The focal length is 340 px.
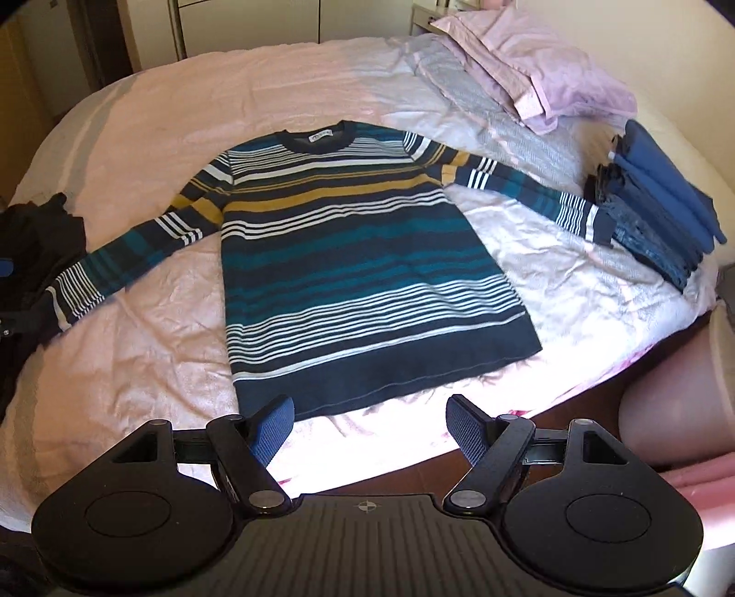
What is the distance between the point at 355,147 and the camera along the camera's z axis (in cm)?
71.9

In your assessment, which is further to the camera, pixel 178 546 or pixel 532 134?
pixel 532 134

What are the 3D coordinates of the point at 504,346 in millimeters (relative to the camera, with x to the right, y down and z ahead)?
(229, 44, 490)

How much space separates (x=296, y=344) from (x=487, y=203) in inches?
19.14

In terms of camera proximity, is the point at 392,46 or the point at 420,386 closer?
the point at 420,386

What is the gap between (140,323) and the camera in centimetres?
47.1

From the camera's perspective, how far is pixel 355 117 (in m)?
0.785

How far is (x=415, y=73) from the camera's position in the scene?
2.976 feet

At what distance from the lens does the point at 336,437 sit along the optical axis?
42.5 centimetres

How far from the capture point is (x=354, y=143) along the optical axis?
0.726m

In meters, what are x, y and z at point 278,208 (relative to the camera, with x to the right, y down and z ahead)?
(-0.142, -0.201, 0.600)

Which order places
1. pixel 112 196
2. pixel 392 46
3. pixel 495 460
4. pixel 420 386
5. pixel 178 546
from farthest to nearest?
1. pixel 392 46
2. pixel 112 196
3. pixel 420 386
4. pixel 495 460
5. pixel 178 546

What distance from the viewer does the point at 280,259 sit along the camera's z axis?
53.8 cm

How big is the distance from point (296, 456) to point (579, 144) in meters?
1.157

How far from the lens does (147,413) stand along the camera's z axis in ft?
1.334

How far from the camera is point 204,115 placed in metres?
0.782

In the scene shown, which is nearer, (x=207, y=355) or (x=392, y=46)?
(x=207, y=355)

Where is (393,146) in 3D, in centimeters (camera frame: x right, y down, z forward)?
(9.1, -40.3, 73.6)

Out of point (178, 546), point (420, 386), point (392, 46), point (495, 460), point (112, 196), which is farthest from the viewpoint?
point (392, 46)

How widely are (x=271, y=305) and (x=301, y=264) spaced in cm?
8.6

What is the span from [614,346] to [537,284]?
0.688 feet

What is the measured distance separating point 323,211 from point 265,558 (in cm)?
60.3

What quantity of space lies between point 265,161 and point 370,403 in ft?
1.827
